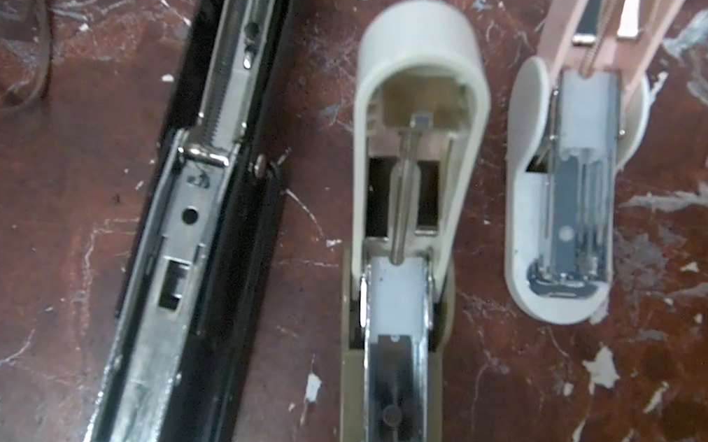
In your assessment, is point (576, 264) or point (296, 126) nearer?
point (576, 264)

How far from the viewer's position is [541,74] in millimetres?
118

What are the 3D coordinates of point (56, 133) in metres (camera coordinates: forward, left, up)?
(0.144, 0.090, 0.025)

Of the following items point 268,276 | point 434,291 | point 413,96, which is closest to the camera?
point 413,96

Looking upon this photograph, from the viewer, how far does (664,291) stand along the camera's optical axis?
13.7cm

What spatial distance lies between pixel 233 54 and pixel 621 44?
0.312 ft

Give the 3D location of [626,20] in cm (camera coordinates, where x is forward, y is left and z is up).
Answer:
(11.2, -6.4, 4.4)

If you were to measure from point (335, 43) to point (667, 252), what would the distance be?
0.376 ft

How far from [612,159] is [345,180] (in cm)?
7.1

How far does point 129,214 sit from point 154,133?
0.078 feet

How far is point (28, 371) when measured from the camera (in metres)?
0.136

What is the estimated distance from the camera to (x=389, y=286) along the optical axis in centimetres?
11.5

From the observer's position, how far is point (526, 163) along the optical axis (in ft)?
0.419

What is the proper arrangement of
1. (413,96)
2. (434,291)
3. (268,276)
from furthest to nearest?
(268,276)
(434,291)
(413,96)

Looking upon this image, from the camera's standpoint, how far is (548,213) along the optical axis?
12.5 centimetres

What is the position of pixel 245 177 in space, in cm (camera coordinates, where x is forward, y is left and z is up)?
(11.5, 2.7, 1.0)

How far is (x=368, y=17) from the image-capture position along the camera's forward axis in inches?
5.83

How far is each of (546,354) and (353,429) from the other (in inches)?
2.29

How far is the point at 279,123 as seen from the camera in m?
0.144

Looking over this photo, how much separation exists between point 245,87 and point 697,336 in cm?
14.2

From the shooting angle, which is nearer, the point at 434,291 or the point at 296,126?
the point at 434,291

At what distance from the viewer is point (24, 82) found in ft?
0.480

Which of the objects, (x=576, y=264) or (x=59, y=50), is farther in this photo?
(x=59, y=50)
